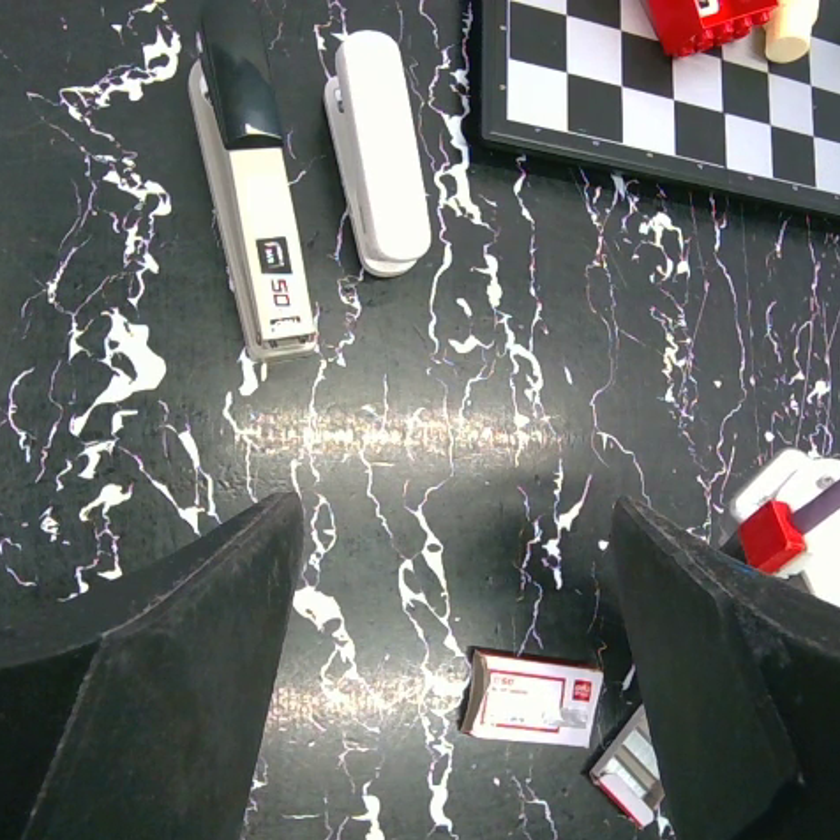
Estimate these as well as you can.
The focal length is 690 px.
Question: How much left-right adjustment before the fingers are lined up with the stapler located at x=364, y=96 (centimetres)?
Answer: Left 4.4 centimetres.

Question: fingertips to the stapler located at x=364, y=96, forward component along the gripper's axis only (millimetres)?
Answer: 238 millimetres.

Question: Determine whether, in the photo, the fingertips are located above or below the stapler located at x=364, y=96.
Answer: Below.

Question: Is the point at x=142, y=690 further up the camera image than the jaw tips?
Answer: No.

